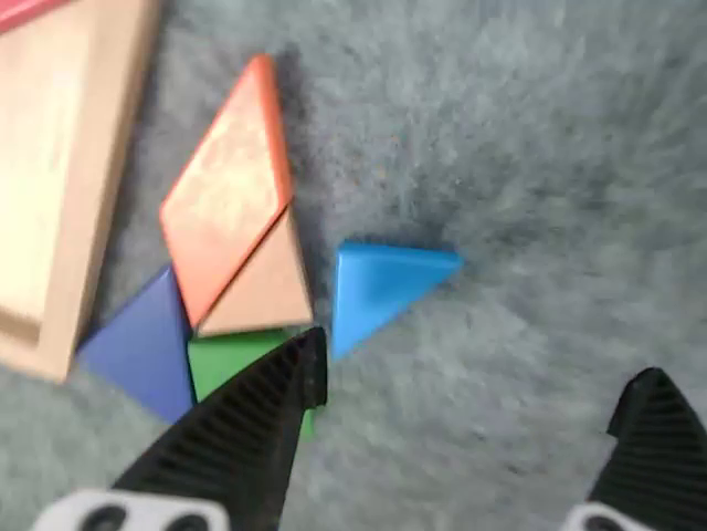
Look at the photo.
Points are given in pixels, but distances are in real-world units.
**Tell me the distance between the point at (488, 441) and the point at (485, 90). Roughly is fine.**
approx. 12 centimeters

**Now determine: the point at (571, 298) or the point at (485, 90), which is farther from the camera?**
the point at (571, 298)

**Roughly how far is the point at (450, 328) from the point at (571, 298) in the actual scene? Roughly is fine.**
approx. 4 centimeters

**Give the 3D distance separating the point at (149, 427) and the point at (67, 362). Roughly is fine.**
approx. 4 centimeters

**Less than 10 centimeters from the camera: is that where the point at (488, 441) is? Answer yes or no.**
no

